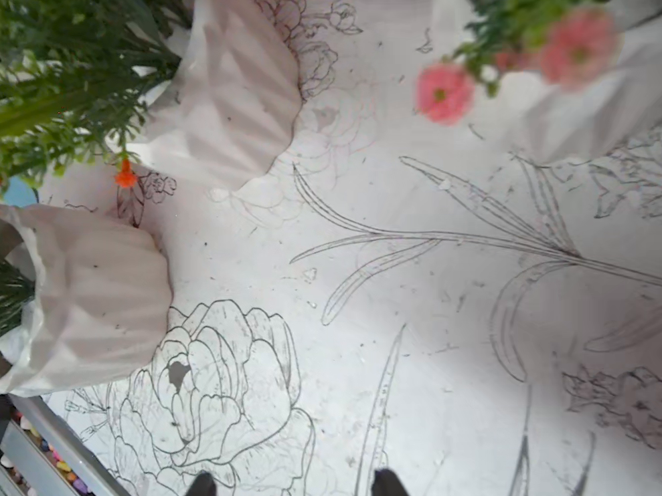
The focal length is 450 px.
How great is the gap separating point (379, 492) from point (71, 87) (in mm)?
127

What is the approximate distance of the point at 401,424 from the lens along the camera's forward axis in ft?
0.677

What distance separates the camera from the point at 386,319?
0.697 ft

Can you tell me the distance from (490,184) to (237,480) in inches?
7.21

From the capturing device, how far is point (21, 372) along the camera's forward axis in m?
0.187

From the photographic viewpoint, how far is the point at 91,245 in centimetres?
21.2

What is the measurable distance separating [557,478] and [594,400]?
32mm

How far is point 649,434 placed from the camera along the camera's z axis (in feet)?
0.579

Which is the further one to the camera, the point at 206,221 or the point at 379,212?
the point at 206,221

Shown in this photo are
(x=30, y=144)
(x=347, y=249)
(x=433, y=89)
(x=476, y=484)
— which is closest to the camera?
(x=433, y=89)

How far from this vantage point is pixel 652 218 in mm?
183

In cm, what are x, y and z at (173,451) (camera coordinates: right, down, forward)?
(-8.9, 10.6, 24.6)

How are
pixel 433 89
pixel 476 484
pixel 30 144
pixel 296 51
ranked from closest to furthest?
1. pixel 433 89
2. pixel 30 144
3. pixel 476 484
4. pixel 296 51

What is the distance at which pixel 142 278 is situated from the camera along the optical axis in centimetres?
23.5

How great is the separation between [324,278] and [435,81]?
0.502 ft

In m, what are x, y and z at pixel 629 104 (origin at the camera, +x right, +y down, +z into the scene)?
(0.091, -0.041, 0.147)

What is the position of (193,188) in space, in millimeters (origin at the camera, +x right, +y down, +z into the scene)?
(-82, -33, 259)

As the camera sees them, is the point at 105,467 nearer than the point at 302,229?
No

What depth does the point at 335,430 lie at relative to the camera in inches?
8.51

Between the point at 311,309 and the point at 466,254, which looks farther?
the point at 311,309

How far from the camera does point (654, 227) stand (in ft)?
0.597

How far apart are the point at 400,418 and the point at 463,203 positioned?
0.094 meters

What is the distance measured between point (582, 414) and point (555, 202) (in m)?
0.078
